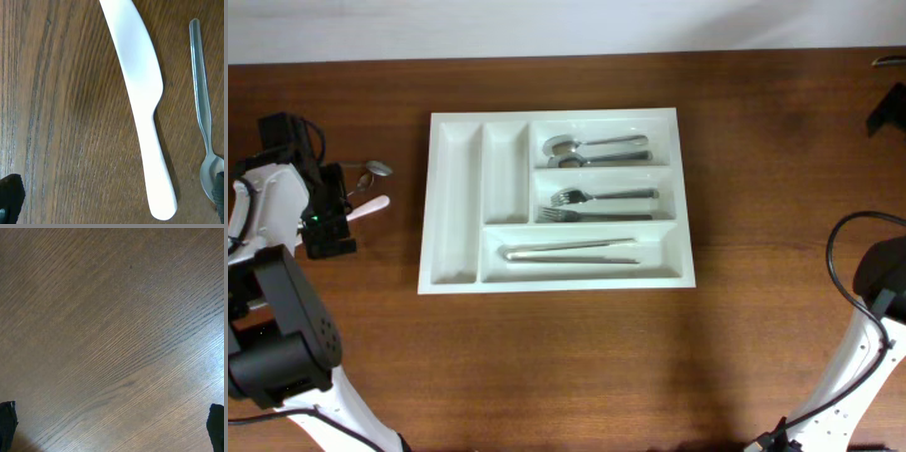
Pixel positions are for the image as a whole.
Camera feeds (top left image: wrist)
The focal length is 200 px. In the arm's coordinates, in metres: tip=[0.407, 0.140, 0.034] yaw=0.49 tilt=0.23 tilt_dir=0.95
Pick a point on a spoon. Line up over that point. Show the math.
Spoon: at (205, 112)
Going straight down, the gripper lands at: (105, 140)
Error right in the image ≈ 0.071 m
Error up in the image ≈ 0.016 m
Image right, in the arm's axes = (cos(yaw), sin(yaw)) = (cos(0.49), sin(0.49)) = (0.882, 0.471)
Image up, in the arm's axes = (-sin(yaw), cos(yaw)) = (-0.471, 0.882)
Move = error right × image right + error up × image up = 0.071 × (0.882, 0.471) + 0.016 × (-0.471, 0.882) = (0.055, 0.048) m
Goal = tip + move = (0.407, 0.140) + (0.055, 0.048) = (0.462, 0.188) m
Distance to move = √(0.055² + 0.048²) = 0.073 m
Lined up before moving (within 0.02 m)? 0.073 ≥ 0.02, so no
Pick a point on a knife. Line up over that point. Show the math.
Knife: at (144, 93)
Going straight down, the gripper lands at: (105, 140)
Error right in the image ≈ 0.026 m
Error up in the image ≈ 0.032 m
Image right, in the arm's axes = (cos(yaw), sin(yaw)) = (cos(0.49), sin(0.49)) = (0.882, 0.471)
Image up, in the arm's axes = (-sin(yaw), cos(yaw)) = (-0.471, 0.882)
Move = error right × image right + error up × image up = 0.026 × (0.882, 0.471) + 0.032 × (-0.471, 0.882) = (0.008, 0.040) m
Goal = tip + move = (0.407, 0.140) + (0.008, 0.040) = (0.415, 0.180) m
Distance to move = √(0.008² + 0.040²) = 0.041 m
Lined up before moving (within 0.02 m)? 0.041 ≥ 0.02, so no
